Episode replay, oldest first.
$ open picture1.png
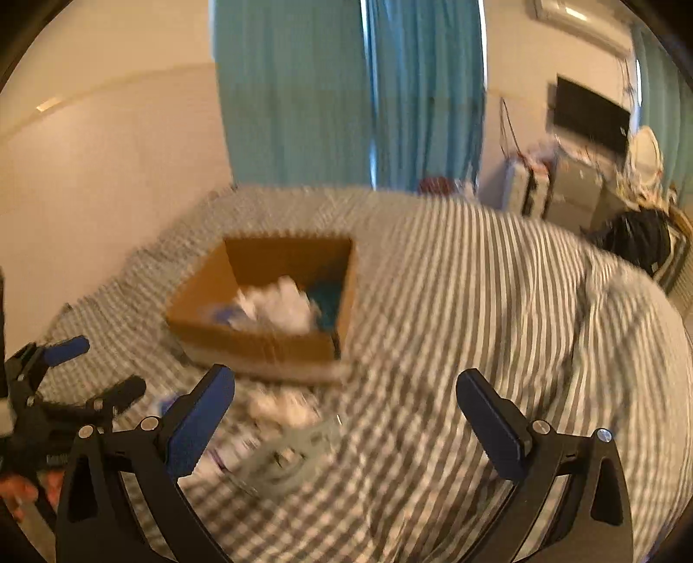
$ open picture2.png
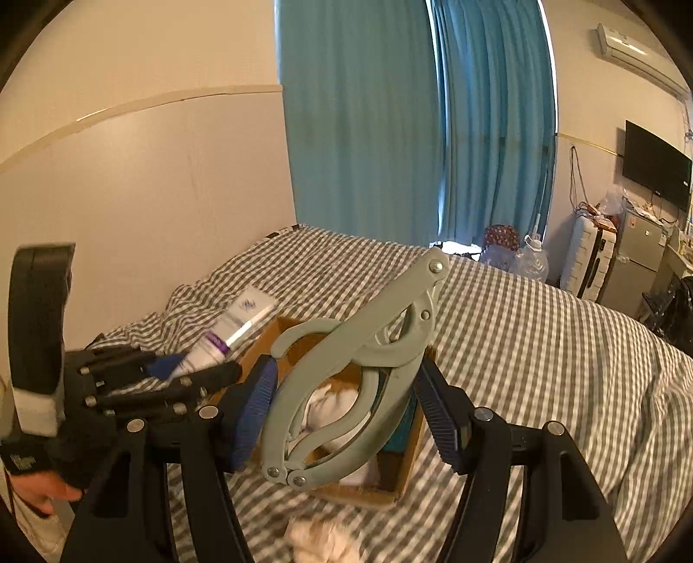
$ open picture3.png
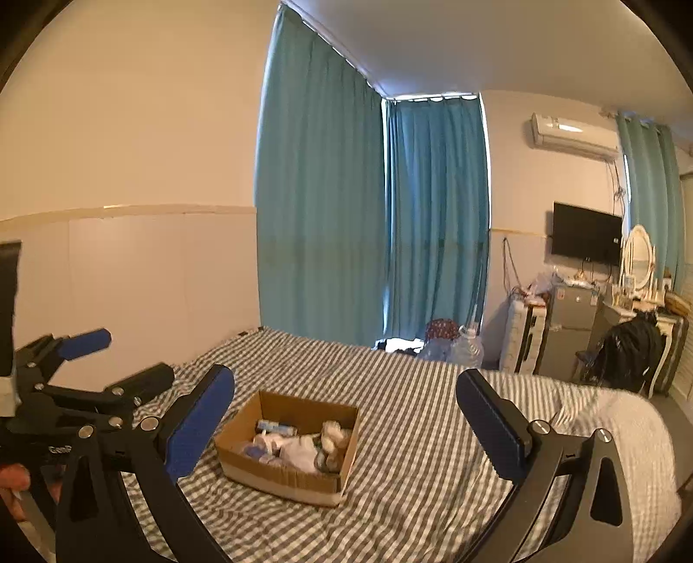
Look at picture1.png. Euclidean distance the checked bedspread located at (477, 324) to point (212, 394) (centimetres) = 36.2
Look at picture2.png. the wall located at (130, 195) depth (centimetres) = 42.6
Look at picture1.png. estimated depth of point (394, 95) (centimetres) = 176.9
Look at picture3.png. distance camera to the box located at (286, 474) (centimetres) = 32.3
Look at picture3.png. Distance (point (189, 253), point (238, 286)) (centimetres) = 25.1
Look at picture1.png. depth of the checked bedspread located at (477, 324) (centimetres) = 35.5
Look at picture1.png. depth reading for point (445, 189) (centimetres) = 203.0
